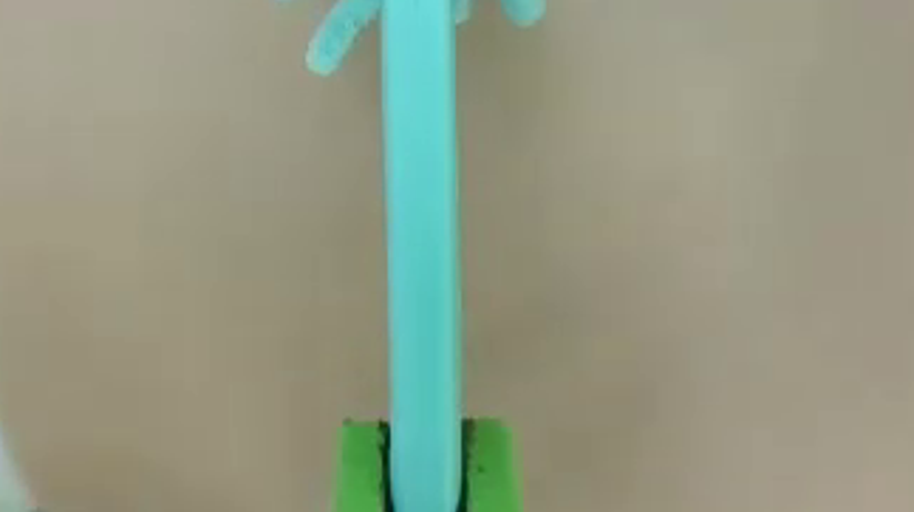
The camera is 364 mm above the tabletop.
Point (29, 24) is 0 mm above the tabletop.
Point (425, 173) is 237 mm above the tabletop.
